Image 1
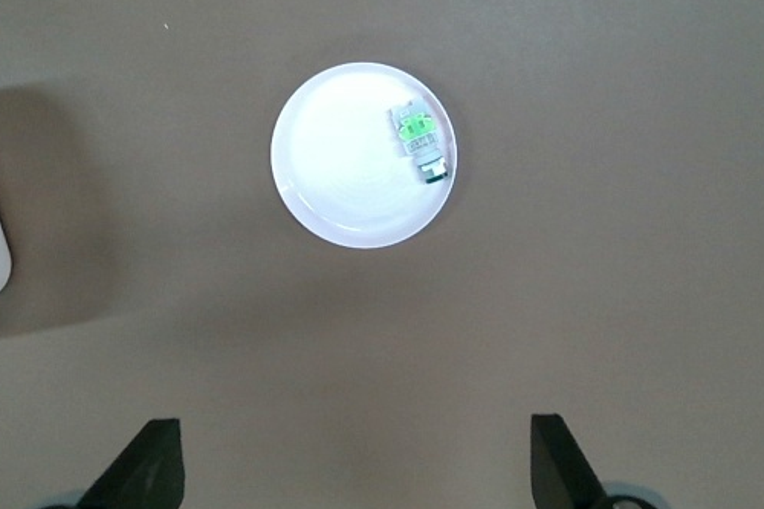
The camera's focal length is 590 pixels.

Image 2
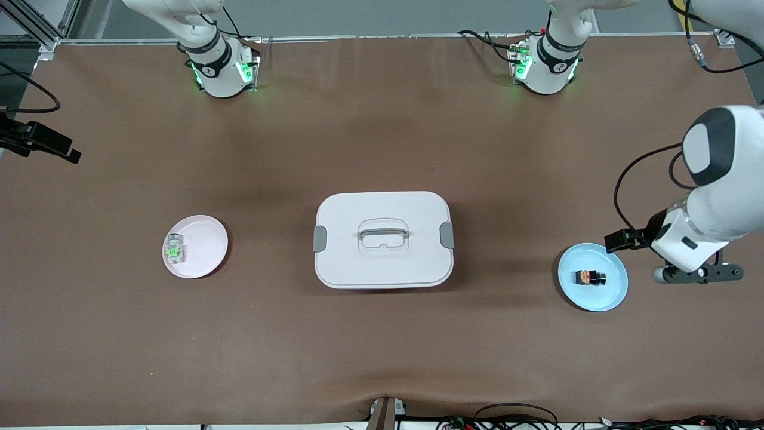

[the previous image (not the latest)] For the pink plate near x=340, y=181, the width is 19 centimetres.
